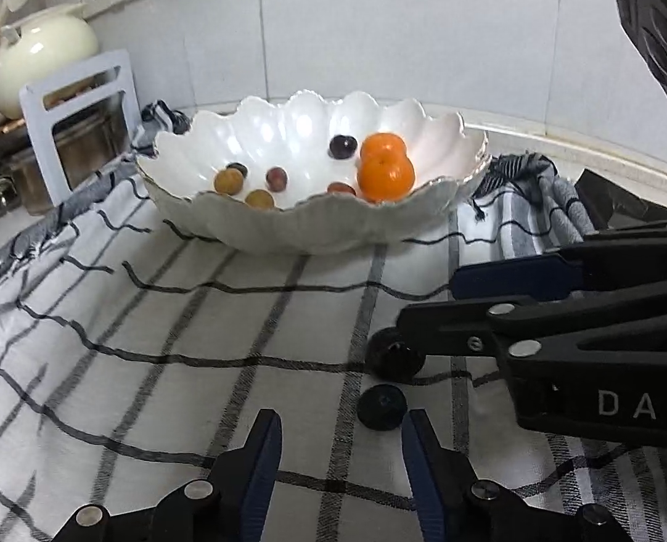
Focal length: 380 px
[request] If I'm looking through this camera, how far away is the spot at pixel column 200, row 491? In centimeters, please.
[reply] About 6.7cm.
[request] Now determine: the spot at pixel column 564, row 267 or the spot at pixel column 138, row 198, which is farther from the camera?
[reply] It would be the spot at pixel column 138, row 198.
[request] Give me the difference in range between the spot at pixel column 201, row 240 and the spot at pixel column 142, row 470, the first being farther. In centimeters, please.
[reply] It's 14.6cm deeper.
[request] Compute the depth of the spot at pixel column 577, row 278 in camera coordinates. In centimeters, please.
[reply] Maybe 12.0cm.
[request] Work out how far the spot at pixel column 458, row 155 is from the camera's viewpoint. In centimeters, please.
[reply] Looks like 30.4cm.
